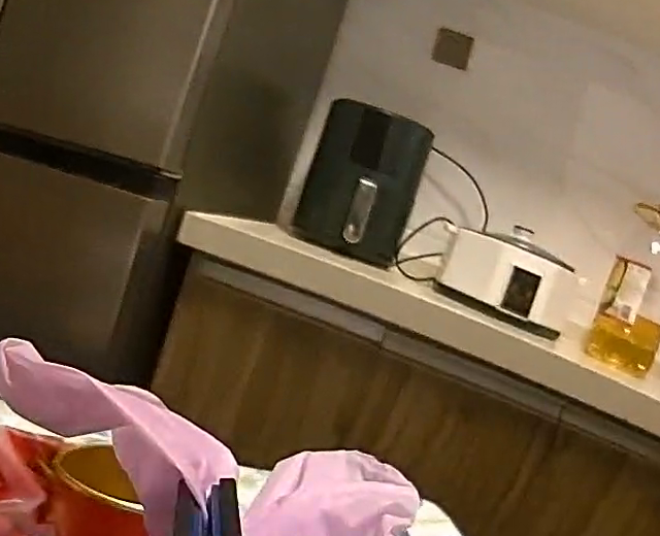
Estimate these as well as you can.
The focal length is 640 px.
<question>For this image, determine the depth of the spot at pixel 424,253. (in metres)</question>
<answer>About 1.35 metres.</answer>
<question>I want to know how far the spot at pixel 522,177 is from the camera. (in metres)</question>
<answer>About 1.40 metres.</answer>
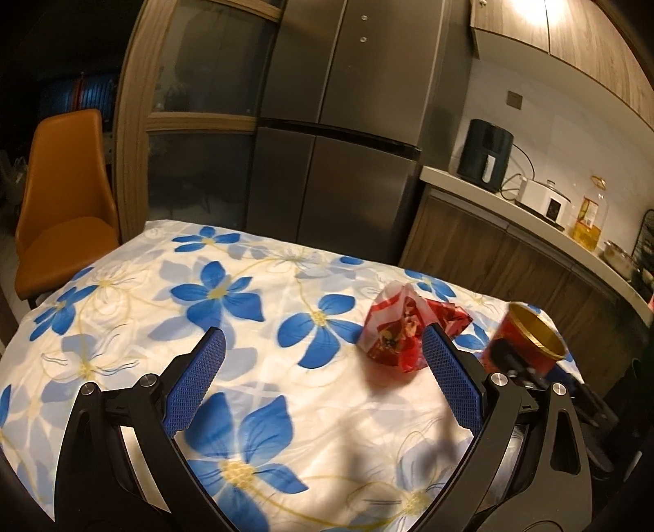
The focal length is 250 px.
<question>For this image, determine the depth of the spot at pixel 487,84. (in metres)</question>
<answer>About 0.85 metres.</answer>
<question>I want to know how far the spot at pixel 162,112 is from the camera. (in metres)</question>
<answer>About 0.64 metres.</answer>
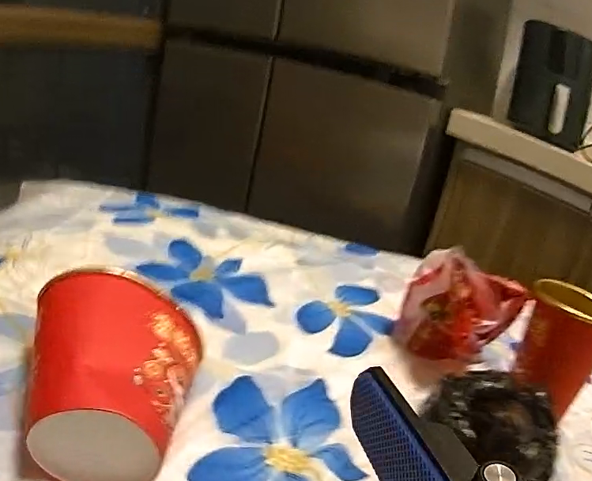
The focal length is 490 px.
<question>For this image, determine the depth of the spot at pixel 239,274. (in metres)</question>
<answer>About 0.37 metres.</answer>
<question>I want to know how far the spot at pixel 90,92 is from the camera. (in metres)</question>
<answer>About 1.08 metres.</answer>
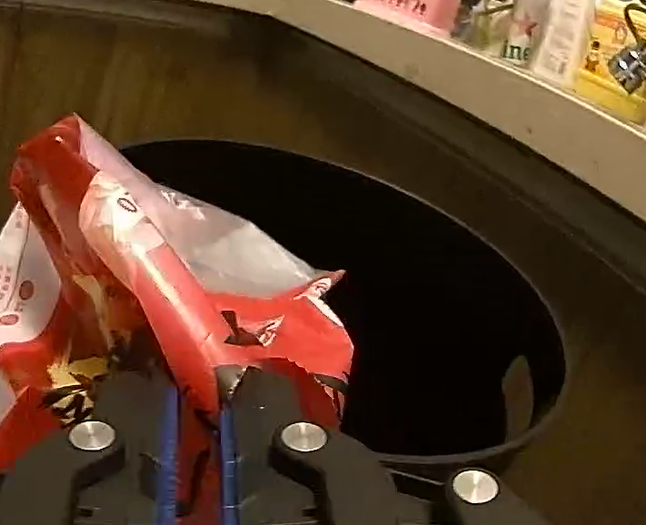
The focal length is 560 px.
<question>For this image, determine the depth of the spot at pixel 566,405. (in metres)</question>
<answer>About 0.40 metres.</answer>
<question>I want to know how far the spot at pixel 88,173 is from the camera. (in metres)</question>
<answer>About 0.11 metres.</answer>
